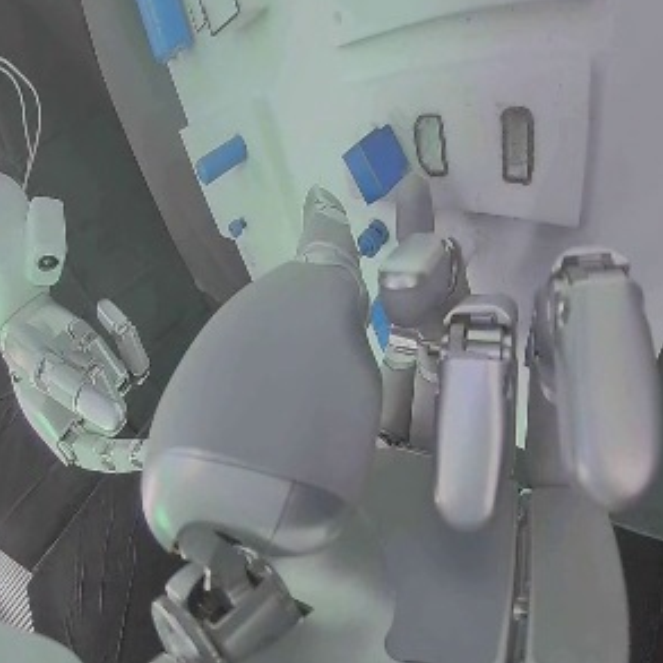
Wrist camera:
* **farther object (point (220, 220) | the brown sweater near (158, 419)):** No brown sweater in view
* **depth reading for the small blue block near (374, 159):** 11.3 cm
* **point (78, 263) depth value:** 72.6 cm
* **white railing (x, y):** Not found
